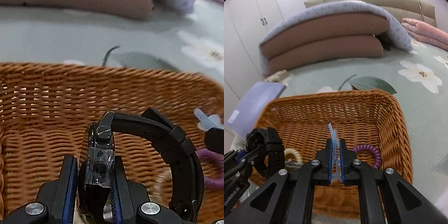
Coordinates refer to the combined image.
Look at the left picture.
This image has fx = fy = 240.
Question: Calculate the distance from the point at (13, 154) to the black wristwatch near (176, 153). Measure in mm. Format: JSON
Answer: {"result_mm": 144}

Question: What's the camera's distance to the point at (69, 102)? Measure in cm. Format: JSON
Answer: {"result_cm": 23.3}

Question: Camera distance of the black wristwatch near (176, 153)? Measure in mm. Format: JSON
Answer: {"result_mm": 125}

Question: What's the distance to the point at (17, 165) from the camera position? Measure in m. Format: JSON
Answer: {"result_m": 0.191}

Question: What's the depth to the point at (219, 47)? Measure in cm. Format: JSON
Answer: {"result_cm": 57.8}

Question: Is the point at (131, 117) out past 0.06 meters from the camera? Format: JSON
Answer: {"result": true}

